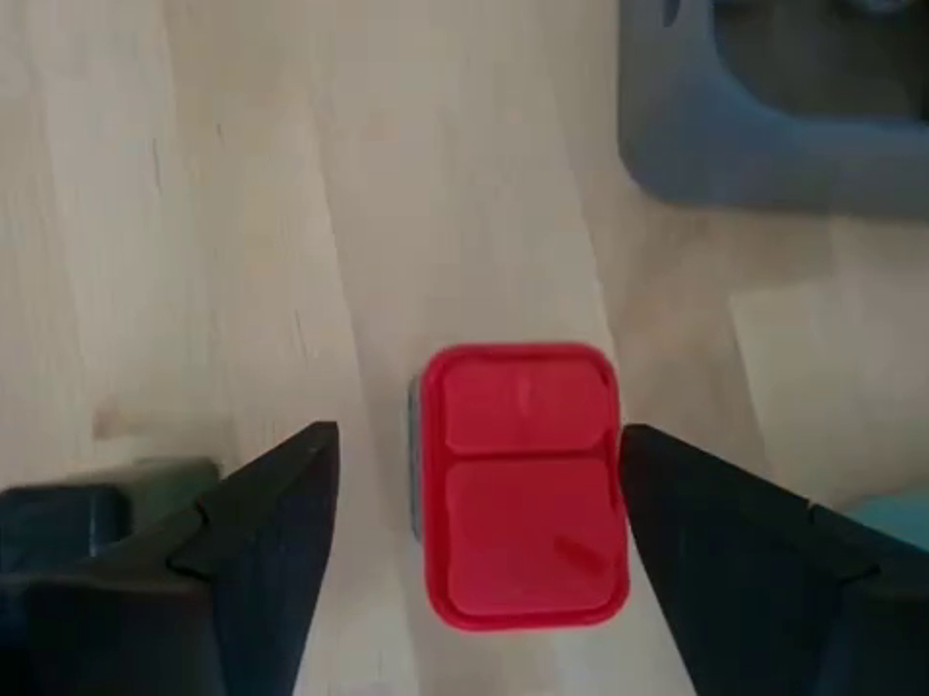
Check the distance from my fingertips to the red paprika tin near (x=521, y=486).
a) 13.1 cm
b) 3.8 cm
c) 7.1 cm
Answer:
b) 3.8 cm
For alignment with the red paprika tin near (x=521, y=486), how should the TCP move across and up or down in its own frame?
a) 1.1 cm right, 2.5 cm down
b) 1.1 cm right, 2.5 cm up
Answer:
a) 1.1 cm right, 2.5 cm down
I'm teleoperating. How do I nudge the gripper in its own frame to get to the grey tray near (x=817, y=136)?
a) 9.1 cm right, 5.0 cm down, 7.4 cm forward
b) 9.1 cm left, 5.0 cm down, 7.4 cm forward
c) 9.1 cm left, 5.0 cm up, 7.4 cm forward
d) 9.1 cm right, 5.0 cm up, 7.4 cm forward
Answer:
d) 9.1 cm right, 5.0 cm up, 7.4 cm forward
